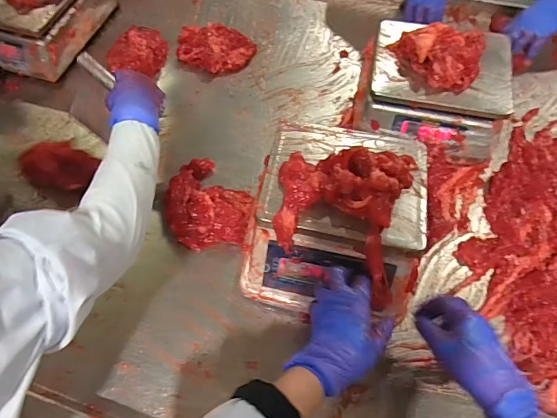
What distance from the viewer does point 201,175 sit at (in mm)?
705

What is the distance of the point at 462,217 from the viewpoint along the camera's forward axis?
0.681m

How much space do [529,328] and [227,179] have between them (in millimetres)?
511

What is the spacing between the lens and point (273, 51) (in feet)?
2.853

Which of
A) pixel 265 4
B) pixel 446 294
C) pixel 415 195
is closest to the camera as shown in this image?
pixel 415 195

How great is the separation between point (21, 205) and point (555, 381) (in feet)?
2.712

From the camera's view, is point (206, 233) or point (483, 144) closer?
point (206, 233)

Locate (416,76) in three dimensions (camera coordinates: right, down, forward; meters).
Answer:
(0.229, -0.221, 0.688)

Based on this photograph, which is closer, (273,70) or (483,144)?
(483,144)

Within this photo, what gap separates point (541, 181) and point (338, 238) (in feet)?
1.339

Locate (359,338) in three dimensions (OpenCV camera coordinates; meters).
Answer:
(0.086, 0.139, 0.438)

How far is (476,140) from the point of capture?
2.278ft

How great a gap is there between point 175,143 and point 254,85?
8.27 inches

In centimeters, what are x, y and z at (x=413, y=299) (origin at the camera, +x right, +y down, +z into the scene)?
(20.0, 13.5, 61.4)

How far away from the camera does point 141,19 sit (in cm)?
92.9

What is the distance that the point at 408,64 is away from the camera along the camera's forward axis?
0.693 metres

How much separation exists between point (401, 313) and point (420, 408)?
0.123 meters

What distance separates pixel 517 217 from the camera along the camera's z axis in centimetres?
66.4

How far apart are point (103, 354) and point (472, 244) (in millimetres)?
582

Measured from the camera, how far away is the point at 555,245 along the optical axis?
2.111 ft

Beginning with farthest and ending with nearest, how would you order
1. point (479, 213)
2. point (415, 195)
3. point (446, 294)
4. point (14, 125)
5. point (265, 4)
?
point (265, 4)
point (14, 125)
point (479, 213)
point (446, 294)
point (415, 195)

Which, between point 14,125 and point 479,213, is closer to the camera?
point 479,213

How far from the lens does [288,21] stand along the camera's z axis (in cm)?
91.1
